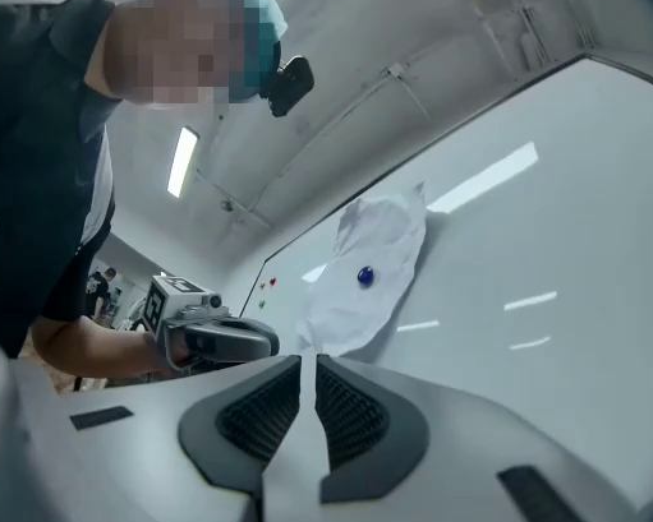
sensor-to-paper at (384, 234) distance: 32 centimetres.
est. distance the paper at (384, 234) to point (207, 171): 269 centimetres.
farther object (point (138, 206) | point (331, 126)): Point (138, 206).
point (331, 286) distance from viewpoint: 34 centimetres.
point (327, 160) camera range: 172 centimetres.
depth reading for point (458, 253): 21 centimetres.
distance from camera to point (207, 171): 213 centimetres.
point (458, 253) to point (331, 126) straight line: 158 centimetres.
